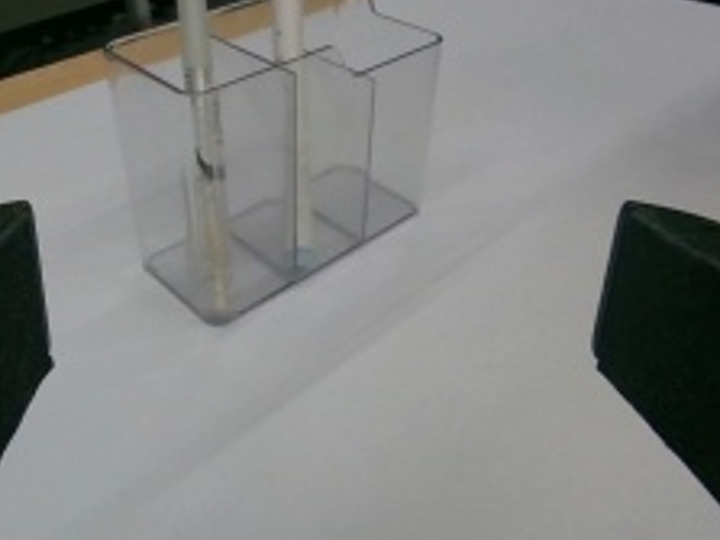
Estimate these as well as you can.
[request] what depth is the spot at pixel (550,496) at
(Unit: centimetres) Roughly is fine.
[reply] 23 centimetres.
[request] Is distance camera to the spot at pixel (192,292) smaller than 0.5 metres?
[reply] Yes.
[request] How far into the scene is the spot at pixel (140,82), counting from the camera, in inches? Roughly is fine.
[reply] 9 inches.
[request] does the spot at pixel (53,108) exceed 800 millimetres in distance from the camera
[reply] No.
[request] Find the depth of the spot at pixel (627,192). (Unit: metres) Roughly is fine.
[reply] 0.37 metres.
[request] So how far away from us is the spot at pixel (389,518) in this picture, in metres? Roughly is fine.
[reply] 0.22 metres.
